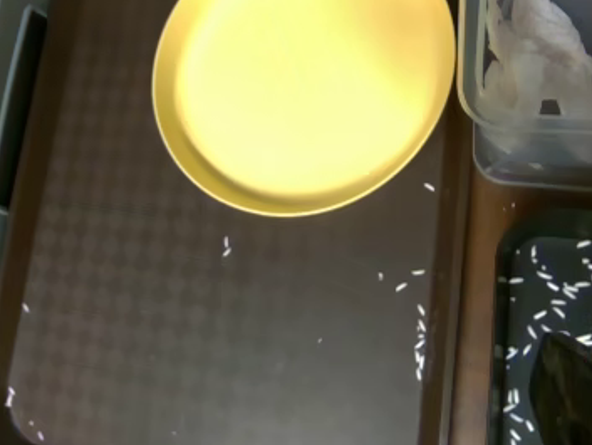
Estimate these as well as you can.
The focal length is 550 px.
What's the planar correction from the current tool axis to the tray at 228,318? Left 18 millimeters, down 140 millimeters
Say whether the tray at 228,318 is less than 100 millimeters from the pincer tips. No
